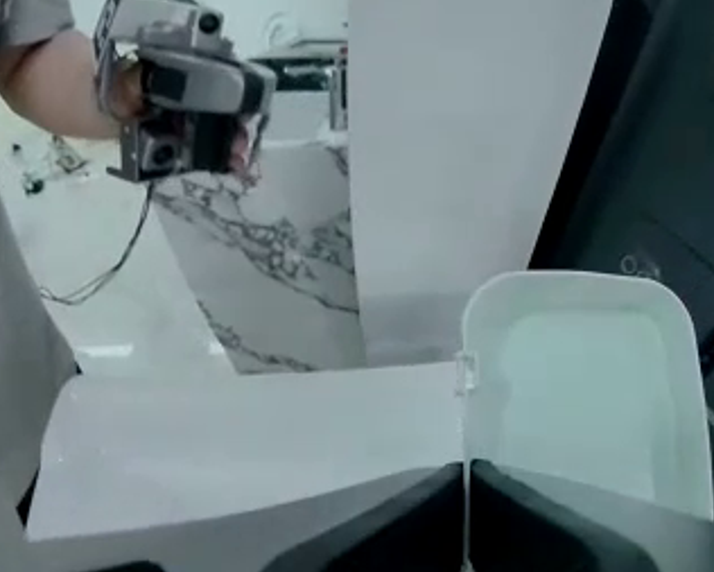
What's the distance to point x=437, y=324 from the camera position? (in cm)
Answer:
49.8
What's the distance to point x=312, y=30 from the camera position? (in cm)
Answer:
264.3
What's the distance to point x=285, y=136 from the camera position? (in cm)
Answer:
63.5
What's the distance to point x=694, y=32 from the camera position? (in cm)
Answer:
16.2
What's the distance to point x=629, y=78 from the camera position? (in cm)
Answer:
25.0
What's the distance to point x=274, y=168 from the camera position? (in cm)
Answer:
63.7
